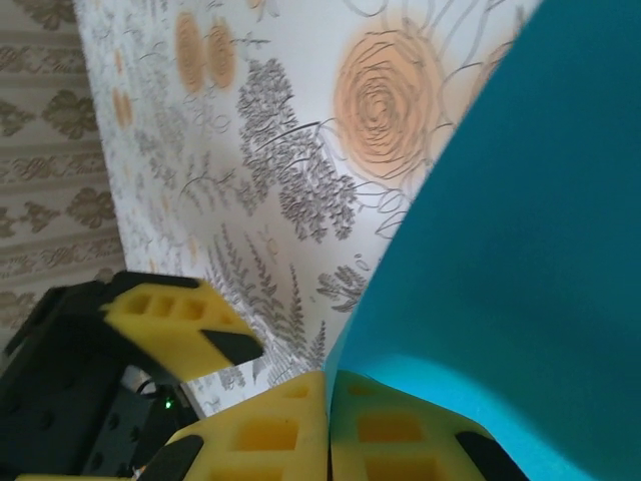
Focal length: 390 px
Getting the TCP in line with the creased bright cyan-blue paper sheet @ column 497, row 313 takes 3.9 centimetres right and 1.8 centimetres up.
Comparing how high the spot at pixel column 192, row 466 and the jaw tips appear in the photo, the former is lower.
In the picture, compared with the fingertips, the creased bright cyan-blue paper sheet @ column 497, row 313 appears higher.
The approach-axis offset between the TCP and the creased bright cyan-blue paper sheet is 0.5 centimetres.
